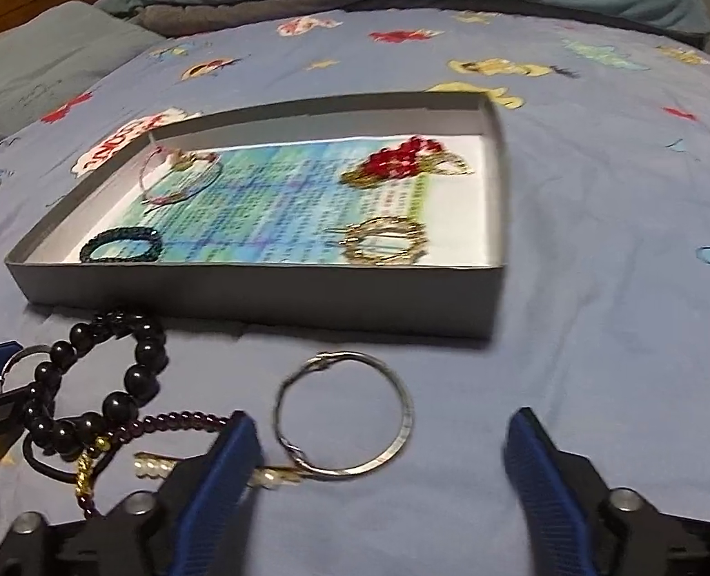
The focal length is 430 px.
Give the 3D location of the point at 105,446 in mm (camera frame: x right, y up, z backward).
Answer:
(-95, -58, -132)

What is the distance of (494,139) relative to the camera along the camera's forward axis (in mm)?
230

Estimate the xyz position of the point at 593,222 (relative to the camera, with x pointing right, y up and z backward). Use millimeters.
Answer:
(123, 36, -195)

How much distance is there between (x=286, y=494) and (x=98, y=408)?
3.91 inches

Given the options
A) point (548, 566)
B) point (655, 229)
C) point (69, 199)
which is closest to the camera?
point (548, 566)

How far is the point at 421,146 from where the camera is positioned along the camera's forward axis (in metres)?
0.274

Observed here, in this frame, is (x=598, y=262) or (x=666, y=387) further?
(x=598, y=262)

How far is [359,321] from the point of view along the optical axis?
0.160m

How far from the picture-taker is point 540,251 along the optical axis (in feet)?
0.606

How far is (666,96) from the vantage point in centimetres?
36.4

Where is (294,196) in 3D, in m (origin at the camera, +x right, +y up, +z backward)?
(-0.037, 0.056, -0.257)

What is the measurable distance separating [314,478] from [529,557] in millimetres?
68

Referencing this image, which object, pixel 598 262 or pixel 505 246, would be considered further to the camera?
pixel 598 262

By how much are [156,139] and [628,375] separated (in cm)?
39.0

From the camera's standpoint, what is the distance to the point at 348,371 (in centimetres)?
15.1

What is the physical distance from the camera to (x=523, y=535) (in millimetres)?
95

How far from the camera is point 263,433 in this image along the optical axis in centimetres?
13.6

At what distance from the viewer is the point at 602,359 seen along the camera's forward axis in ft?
0.448

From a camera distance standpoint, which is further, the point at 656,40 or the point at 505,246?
the point at 656,40

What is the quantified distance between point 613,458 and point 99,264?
0.222m

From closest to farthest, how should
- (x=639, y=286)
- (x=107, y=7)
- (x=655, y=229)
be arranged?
(x=639, y=286)
(x=655, y=229)
(x=107, y=7)

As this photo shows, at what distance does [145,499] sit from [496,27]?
875mm

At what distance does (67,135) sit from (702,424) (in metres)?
0.737
